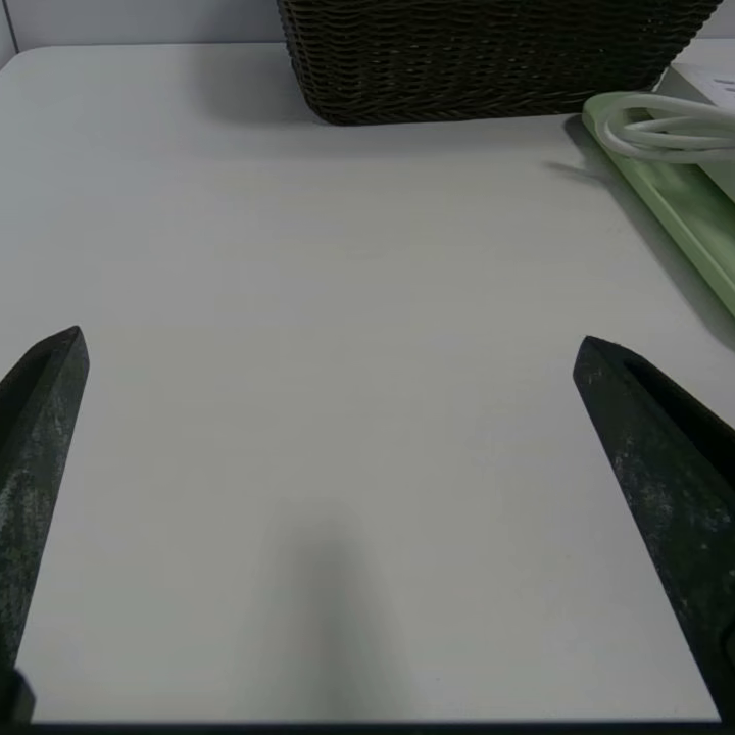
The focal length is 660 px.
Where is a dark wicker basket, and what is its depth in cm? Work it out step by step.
Pixel: (399, 59)
Opposite edges: (292, 62), (670, 62)
Size in the image = 670 - 292 = 378 px
Physical size: about 24.1 cm
Depth = focal length * physical size / size in the image = 660 * 24.1 / 378 = 42.1 cm
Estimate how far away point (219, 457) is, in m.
0.230
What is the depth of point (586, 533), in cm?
20.4
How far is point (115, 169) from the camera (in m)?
0.395
